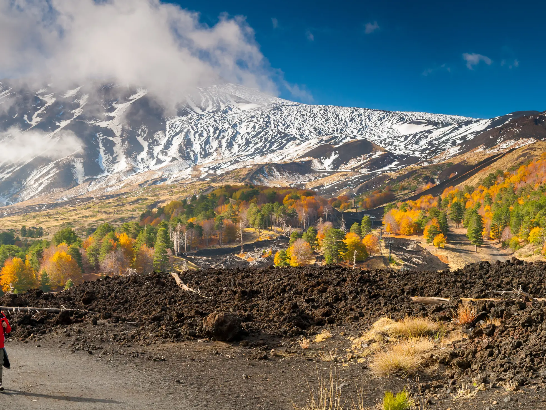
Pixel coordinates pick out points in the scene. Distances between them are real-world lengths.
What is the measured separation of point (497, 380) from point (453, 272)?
1368cm

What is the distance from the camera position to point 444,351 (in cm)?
1152

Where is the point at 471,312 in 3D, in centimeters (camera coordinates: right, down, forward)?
(537, 290, 1353)

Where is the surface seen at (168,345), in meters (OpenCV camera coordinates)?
(-2.95, 4.09, 15.80)

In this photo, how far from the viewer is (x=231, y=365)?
1323cm

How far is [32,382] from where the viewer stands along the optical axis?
488 inches

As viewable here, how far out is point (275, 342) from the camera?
50.6ft

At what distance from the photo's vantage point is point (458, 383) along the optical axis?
9126 mm

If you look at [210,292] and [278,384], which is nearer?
[278,384]

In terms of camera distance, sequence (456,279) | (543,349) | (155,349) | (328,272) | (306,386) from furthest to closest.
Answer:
(328,272)
(456,279)
(155,349)
(306,386)
(543,349)

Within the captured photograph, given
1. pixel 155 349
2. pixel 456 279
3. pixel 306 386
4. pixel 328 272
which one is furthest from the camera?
pixel 328 272

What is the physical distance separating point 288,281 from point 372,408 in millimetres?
13184

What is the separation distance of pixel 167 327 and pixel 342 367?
685 centimetres

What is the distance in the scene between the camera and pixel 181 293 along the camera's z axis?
2252cm

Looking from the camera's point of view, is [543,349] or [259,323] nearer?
[543,349]

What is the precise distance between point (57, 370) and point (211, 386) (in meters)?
4.53

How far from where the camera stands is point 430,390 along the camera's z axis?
9554 millimetres

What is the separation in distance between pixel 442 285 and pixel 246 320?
760 cm

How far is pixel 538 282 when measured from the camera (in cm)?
1800

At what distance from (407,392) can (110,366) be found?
8.22m

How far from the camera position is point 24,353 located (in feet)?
53.6

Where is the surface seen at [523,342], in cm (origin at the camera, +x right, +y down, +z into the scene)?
(502, 275, 987)
